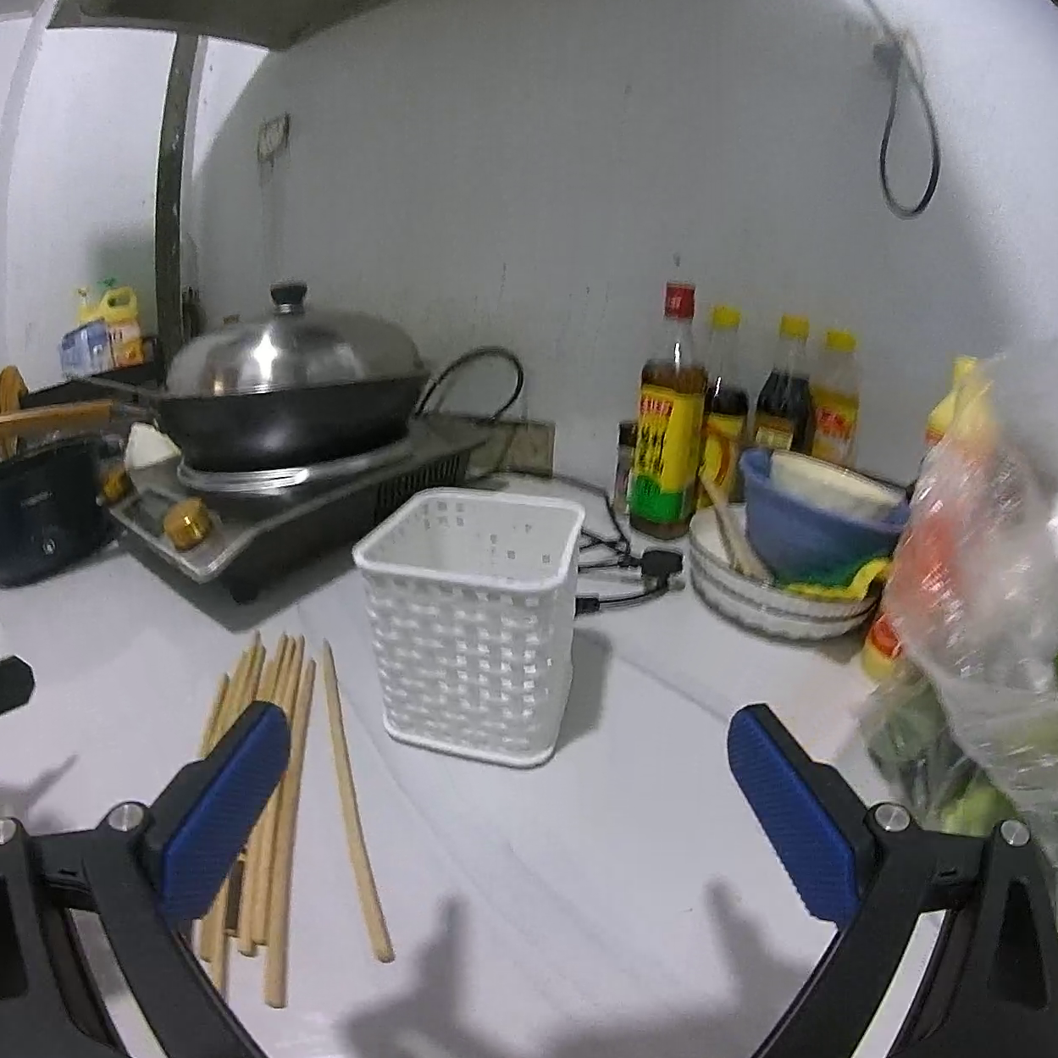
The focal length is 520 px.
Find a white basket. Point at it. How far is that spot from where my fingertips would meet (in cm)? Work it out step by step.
Where the fingertips would meet: at (510, 695), depth ≈ 12.9 cm
White basket: at (472, 578), depth ≈ 22.0 cm
Forward = object depth - fingertip depth = 22.0 - 12.9 = 9.1 cm
Right of the fingertips ≈ -1.5 cm
Down from the fingertips ≈ -2.5 cm
Total distance = √(forward² + right² + down²) = √(9.1² + (-1.5)² + (-2.5)²) = 9.6 cm
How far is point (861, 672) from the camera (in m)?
0.322
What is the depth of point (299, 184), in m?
0.716
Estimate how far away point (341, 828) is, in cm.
22.6
